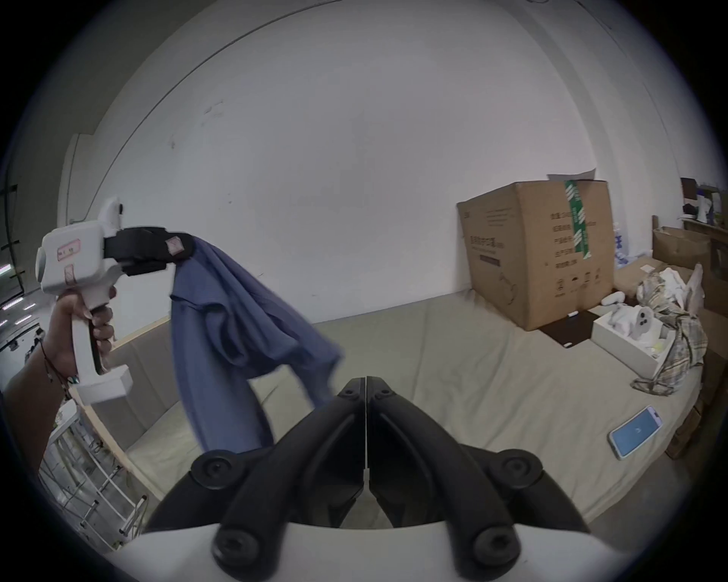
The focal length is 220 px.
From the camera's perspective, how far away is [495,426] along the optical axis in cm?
33.6

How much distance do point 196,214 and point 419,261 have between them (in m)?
1.625

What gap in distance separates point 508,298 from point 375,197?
843mm

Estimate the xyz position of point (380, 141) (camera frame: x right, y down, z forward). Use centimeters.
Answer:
(9.2, -84.9, 102.9)

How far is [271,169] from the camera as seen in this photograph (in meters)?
1.115

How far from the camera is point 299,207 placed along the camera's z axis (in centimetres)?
116.9

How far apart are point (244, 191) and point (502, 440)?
165.3 cm

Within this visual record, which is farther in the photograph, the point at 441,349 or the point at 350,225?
the point at 350,225

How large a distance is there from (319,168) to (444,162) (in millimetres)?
720

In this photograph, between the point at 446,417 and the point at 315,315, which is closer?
the point at 446,417

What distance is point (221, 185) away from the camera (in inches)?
45.64

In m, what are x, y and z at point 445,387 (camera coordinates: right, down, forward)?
(0.216, 0.253, 0.506)

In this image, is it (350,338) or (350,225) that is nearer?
(350,338)

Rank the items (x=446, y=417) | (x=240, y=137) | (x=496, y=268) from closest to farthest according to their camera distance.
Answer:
(x=446, y=417) < (x=496, y=268) < (x=240, y=137)

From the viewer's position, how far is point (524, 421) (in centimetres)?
31.1

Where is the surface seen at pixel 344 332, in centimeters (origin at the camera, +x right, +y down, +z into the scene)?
(-9.7, 20.7, 106.3)

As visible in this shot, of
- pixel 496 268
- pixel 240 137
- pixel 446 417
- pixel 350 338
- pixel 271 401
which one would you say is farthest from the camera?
pixel 240 137

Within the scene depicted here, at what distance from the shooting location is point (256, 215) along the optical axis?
3.930 ft

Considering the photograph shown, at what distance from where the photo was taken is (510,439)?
28.8cm

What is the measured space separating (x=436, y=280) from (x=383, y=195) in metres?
0.571

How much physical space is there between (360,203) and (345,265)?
364 millimetres

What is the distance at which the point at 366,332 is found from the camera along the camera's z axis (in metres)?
0.995

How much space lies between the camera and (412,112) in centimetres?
95.6
